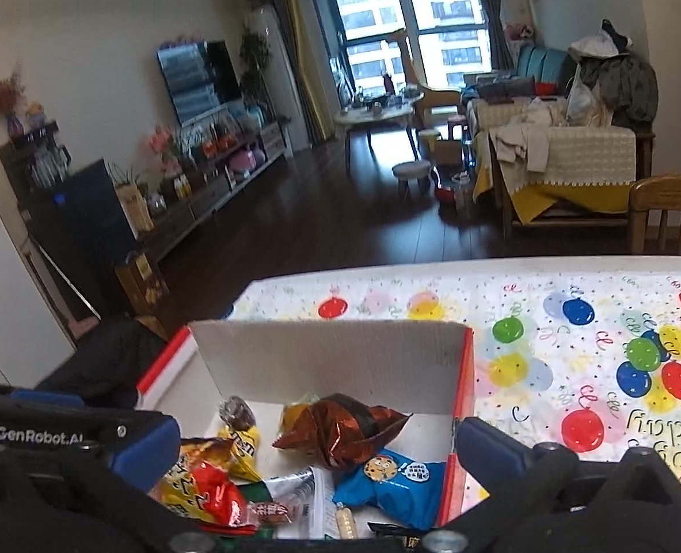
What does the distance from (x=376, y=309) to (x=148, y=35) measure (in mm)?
3391

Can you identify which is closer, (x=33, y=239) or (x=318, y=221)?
(x=33, y=239)

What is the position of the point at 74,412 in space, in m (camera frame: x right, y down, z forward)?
(-0.106, 0.052, 0.141)

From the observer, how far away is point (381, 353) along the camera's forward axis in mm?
365

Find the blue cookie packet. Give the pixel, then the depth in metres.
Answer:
[387, 481], 0.291 metres

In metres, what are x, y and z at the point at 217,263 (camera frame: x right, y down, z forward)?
(-0.766, -0.091, 2.623)

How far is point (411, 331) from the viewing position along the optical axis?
1.130 feet

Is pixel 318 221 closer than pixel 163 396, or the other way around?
pixel 163 396

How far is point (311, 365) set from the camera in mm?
397

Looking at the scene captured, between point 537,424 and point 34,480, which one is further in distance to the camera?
point 537,424

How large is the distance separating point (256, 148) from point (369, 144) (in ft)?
3.558

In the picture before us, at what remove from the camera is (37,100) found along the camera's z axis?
1.899m

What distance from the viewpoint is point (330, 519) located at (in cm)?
28.0

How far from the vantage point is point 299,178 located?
12.411ft

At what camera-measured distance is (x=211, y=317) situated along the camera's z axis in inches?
81.13

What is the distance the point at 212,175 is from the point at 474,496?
3.282 metres

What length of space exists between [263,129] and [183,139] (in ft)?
3.411

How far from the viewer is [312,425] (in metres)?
0.336
